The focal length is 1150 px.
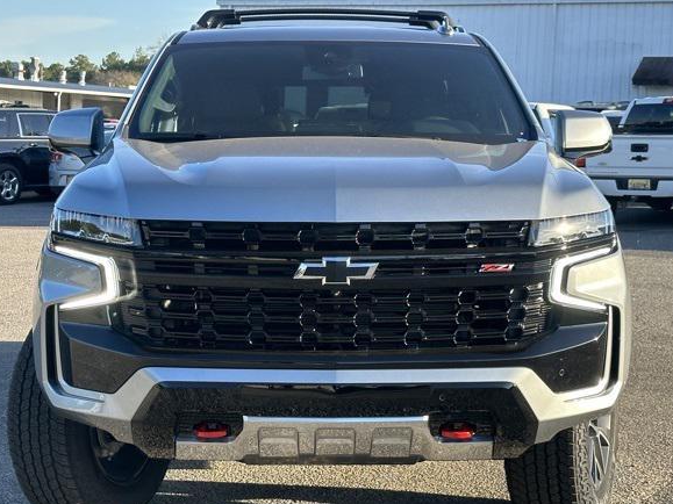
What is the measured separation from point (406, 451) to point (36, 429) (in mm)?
1331

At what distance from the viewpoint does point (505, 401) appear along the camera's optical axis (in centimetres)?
362

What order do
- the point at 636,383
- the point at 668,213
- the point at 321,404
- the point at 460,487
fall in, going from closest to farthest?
the point at 321,404
the point at 460,487
the point at 636,383
the point at 668,213

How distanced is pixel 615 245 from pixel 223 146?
1528 millimetres

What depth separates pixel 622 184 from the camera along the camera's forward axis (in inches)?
654

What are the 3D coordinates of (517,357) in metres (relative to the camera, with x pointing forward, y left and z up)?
(3.63, -0.57, -0.33)

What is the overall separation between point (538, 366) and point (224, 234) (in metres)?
1.08

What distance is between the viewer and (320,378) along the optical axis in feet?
11.8

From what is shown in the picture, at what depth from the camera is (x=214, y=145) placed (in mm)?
4491

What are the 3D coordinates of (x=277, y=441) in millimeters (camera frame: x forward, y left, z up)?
(3664, 189, -607)

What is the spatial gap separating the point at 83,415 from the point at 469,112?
2.29m

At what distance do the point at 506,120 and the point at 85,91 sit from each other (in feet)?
139

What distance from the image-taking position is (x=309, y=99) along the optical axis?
518cm

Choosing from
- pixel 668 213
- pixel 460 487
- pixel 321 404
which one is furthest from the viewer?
pixel 668 213

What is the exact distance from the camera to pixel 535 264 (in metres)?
3.69

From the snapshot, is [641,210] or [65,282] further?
[641,210]

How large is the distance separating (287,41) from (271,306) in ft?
7.14

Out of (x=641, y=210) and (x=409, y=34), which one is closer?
(x=409, y=34)

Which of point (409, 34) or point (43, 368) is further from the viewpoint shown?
point (409, 34)

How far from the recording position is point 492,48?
5584 millimetres

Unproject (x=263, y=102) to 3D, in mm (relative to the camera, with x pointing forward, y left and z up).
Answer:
(5110, 326, 665)

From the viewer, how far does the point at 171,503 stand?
15.1 ft

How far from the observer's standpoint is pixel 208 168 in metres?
3.97
